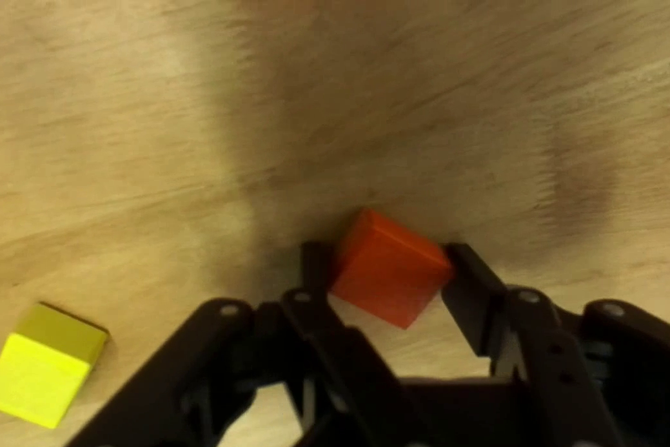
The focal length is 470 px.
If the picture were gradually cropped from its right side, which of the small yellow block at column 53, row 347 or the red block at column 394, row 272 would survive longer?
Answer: the small yellow block
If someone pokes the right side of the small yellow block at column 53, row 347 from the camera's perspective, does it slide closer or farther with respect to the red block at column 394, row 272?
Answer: farther
